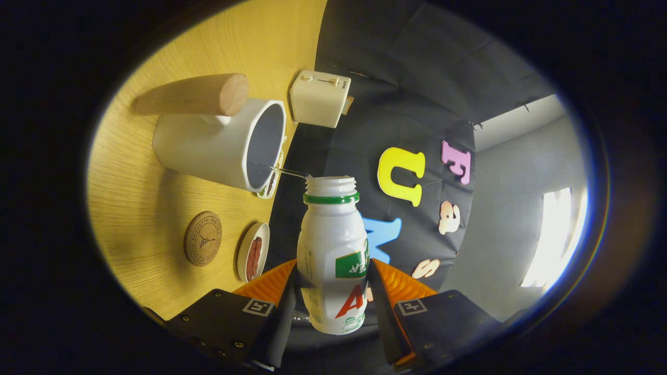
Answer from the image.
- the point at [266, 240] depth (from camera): 18 in.
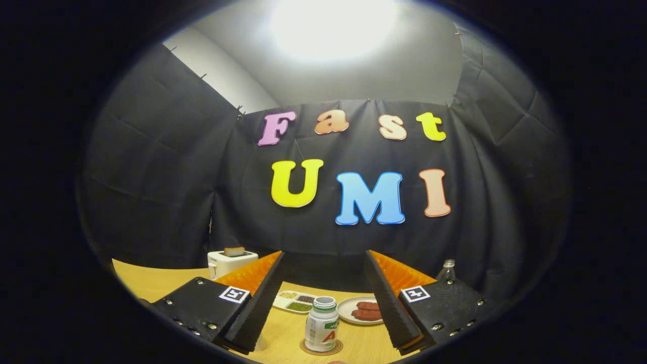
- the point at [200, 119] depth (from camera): 35 in.
